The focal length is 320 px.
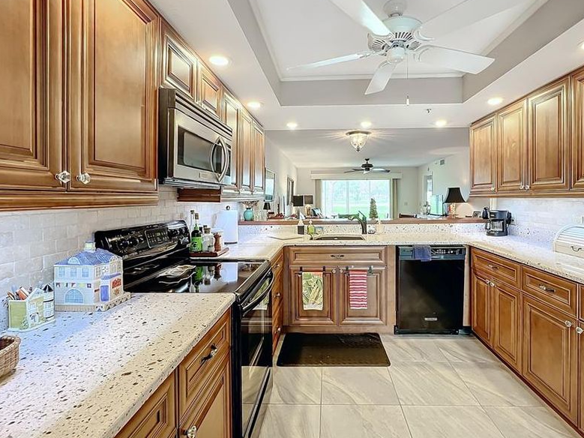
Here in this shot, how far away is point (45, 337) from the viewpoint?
1048 millimetres

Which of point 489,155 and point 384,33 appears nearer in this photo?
point 384,33

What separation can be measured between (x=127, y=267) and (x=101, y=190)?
2.01 feet

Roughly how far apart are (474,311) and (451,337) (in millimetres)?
329

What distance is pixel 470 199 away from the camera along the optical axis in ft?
13.5

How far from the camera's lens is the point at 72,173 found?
984 mm

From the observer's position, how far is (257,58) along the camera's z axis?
2.05 metres

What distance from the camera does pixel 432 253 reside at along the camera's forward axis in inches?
115

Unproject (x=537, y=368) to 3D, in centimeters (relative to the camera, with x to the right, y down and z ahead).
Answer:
(161, 97, 199)

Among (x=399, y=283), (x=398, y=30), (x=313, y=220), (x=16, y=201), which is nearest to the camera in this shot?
(x=16, y=201)

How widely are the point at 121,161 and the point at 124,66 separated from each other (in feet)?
1.19

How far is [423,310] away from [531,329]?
101 centimetres

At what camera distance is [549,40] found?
5.45 ft

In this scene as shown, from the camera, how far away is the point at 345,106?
117 inches

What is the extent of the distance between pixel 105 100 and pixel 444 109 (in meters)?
2.90

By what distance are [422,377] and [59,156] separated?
8.30ft

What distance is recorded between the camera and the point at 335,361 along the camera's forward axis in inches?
104

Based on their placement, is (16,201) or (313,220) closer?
(16,201)

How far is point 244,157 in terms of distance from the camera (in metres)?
2.95

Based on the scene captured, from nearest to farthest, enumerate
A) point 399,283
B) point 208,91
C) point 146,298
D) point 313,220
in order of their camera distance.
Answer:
point 146,298 → point 208,91 → point 399,283 → point 313,220

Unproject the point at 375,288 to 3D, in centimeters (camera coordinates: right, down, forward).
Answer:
(83, 66, 304)

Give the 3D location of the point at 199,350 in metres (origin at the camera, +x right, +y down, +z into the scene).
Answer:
(-0.30, 0.44, 1.13)

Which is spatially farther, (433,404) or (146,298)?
(433,404)
